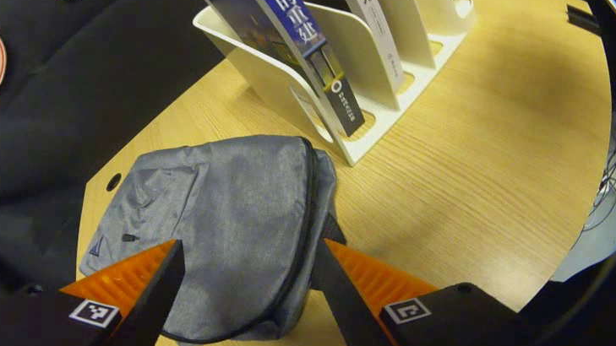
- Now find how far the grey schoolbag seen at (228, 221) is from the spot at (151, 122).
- 52.3 centimeters
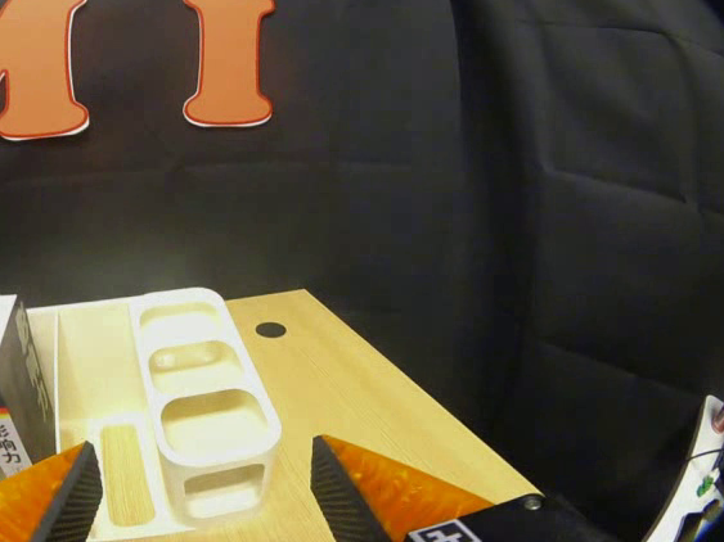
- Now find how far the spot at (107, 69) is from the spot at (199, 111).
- 17.0 centimeters
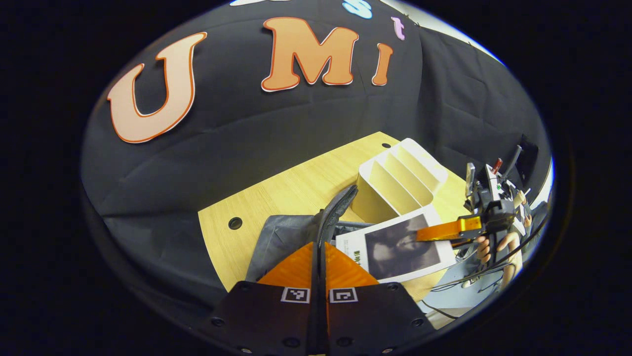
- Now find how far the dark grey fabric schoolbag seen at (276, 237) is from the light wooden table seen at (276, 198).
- 19.7 centimeters
